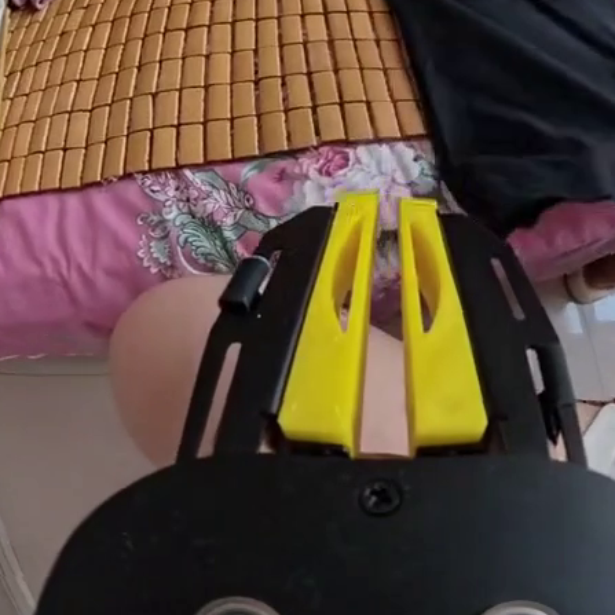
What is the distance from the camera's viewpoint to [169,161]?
303 millimetres

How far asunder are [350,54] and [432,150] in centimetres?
12.6

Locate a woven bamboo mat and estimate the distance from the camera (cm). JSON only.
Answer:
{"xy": [238, 28], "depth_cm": 31.8}

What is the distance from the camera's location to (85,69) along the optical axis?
12.76 inches

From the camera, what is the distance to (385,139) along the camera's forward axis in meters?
0.30

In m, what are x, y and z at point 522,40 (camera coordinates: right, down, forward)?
(0.216, -0.268, 0.286)

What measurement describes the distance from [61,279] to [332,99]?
288mm

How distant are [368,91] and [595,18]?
0.34 metres

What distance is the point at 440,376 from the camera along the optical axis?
73mm

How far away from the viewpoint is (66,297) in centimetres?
32.3

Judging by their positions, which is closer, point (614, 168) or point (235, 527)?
point (235, 527)

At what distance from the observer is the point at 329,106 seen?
0.30m

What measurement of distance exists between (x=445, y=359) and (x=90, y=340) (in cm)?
39.3

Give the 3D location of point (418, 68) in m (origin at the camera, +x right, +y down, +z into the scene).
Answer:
(0.099, -0.221, 0.300)

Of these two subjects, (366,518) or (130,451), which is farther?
(130,451)

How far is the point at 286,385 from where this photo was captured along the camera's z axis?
0.08m

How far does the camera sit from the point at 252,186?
0.30 metres

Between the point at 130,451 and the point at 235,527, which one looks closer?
the point at 235,527
